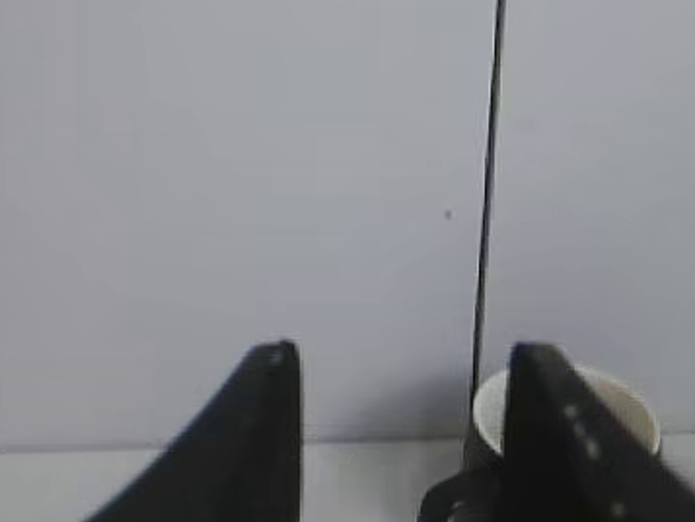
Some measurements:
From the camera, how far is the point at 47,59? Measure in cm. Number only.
43.5
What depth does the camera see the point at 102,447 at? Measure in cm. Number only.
53.6
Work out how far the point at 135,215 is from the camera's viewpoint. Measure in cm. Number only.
47.3
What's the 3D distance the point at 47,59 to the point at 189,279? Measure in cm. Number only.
12.9
